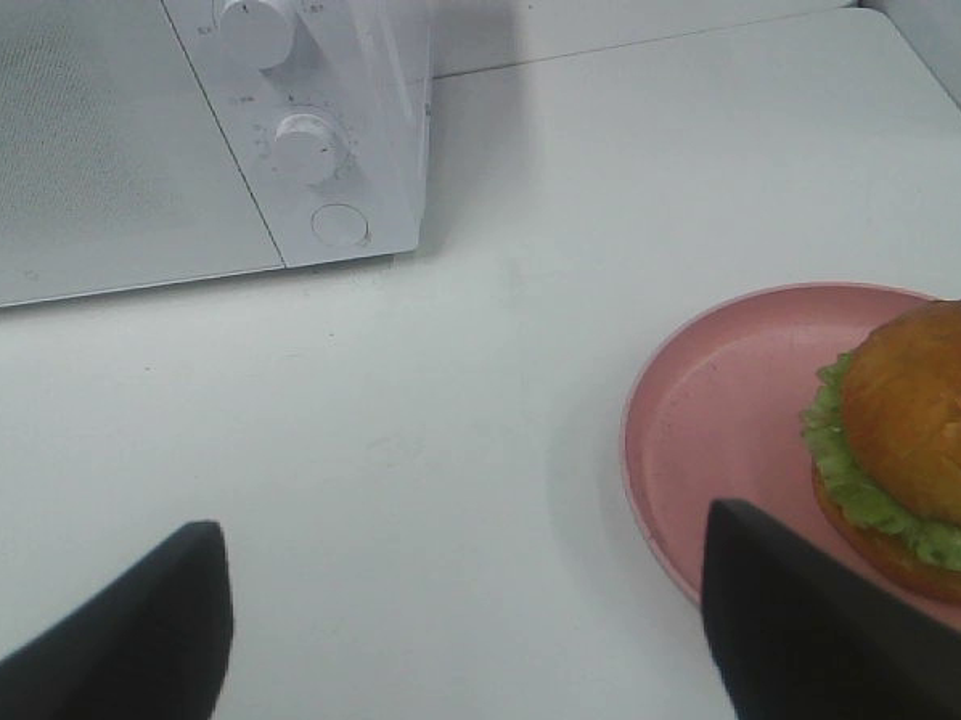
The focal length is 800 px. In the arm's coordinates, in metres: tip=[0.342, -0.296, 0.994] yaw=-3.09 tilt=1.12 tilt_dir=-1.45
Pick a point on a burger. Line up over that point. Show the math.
Burger: at (903, 449)
Spot straight below the gripper: below the picture
Offset right in the picture: about 0.152 m
Offset up in the picture: about 0.117 m
Picture right, in the arm's axes = (cos(yaw), sin(yaw)) = (cos(-3.09), sin(-3.09)) = (-0.999, -0.052)
Picture up, in the arm's axes = (-sin(yaw), cos(yaw)) = (0.052, -0.999)
Move = offset right * picture right + offset up * picture up = 0.152 * (-0.999, -0.052) + 0.117 * (0.052, -0.999) = (-0.146, -0.125) m
Goal = tip + move = (0.342, -0.296) + (-0.146, -0.125) = (0.196, -0.421) m
Length of the move = sqrt((-0.146)^2 + (-0.125)^2) = 0.192 m
Lined up to begin with (within 0.02 m)? 0.192 >= 0.02, so no
